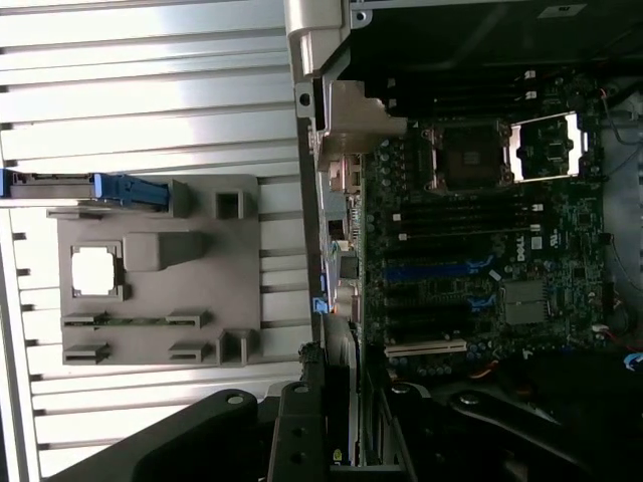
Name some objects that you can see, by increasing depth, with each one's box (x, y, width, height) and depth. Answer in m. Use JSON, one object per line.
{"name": "silver CPU chip", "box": [71, 247, 45, 49], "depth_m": 0.412}
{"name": "green computer motherboard", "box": [360, 85, 253, 298], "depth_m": 0.421}

